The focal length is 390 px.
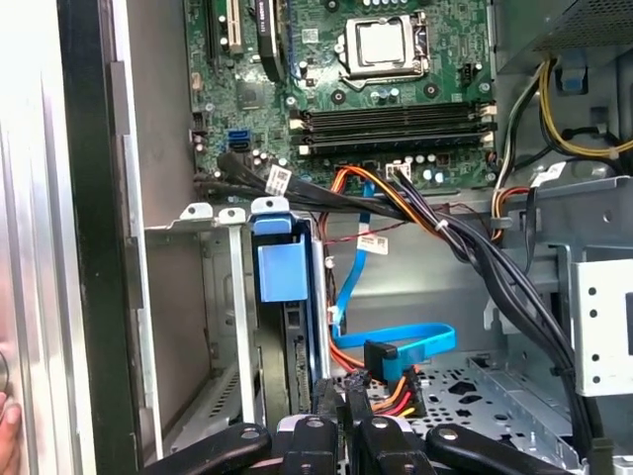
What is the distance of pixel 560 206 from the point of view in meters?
0.235

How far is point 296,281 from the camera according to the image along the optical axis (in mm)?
181

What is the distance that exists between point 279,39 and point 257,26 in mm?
15

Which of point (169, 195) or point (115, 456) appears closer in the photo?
point (115, 456)

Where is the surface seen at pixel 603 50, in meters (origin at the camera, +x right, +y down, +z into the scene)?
(0.217, -0.144, 0.291)

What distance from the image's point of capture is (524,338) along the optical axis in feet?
0.968

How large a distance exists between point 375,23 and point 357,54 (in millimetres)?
29

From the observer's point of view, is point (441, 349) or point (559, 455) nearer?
point (441, 349)

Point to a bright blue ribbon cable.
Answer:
(396, 350)

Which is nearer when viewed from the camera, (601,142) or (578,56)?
(578,56)

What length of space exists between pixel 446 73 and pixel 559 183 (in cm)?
13.4

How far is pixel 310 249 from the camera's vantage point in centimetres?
19.1

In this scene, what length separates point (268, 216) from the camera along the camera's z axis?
0.181 meters

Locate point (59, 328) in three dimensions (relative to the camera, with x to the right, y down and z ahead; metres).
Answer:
(-0.226, 0.075, 0.344)

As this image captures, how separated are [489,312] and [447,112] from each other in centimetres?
15.7

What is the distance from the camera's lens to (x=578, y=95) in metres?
0.322

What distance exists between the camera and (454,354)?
0.338 metres

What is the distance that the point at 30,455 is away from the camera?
34.8 centimetres
